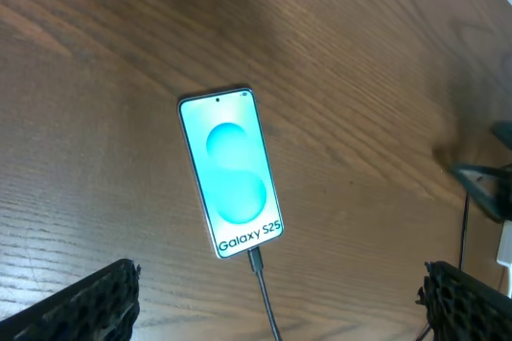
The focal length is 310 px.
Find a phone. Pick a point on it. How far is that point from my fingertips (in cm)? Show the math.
Where the fingertips would meet: pixel (277, 279), depth ≈ 9.5 cm
Phone: pixel (219, 117), depth ≈ 27.5 cm
Ahead = object depth - fingertip depth = 27.5 - 9.5 = 18.0 cm
Right of the fingertips ≈ -5.3 cm
Down from the fingertips ≈ -7.9 cm
Distance = √(ahead² + right² + down²) = √(18.0² + (-5.3)² + (-7.9)²) = 20.4 cm
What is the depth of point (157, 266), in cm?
26.4
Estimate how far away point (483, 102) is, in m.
0.493
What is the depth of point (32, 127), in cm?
21.7
